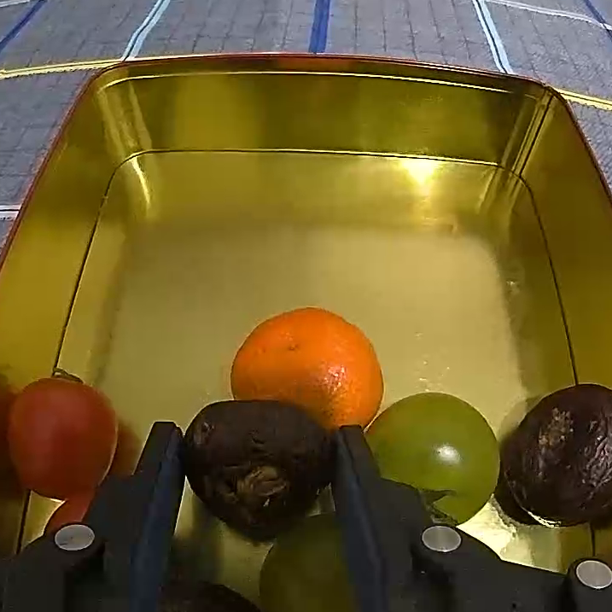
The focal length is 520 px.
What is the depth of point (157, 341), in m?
0.171
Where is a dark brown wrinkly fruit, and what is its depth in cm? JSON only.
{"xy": [257, 468], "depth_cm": 10.4}
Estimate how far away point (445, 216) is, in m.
0.191
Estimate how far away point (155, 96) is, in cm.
18.6
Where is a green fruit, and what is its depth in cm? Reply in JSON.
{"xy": [440, 451], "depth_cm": 11.6}
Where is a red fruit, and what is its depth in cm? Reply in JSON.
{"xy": [61, 434], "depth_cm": 12.7}
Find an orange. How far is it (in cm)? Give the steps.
Location: (308, 365)
Endpoints: (242, 341), (383, 387)
Size in pixels = √((383 - 242)² + (387 - 341)²) = 148 px
Physical size ≈ 3.9 cm
Depth = focal length × physical size / size in pixels = 520 × 3.9 / 148 = 13.7 cm
